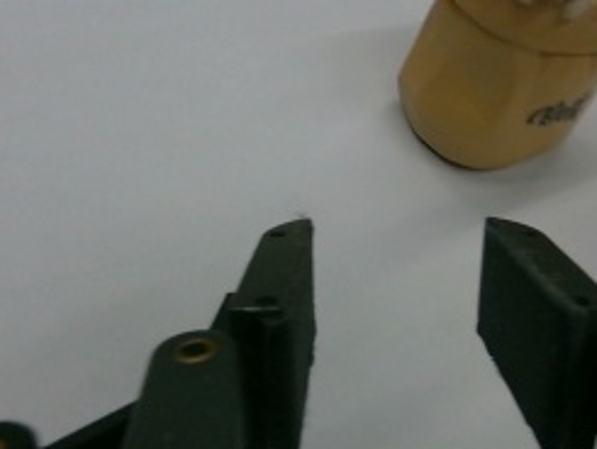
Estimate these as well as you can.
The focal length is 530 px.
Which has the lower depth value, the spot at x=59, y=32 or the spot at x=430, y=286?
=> The spot at x=430, y=286.
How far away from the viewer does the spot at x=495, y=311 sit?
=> 95 mm.
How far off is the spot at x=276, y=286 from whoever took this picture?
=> 80 mm.
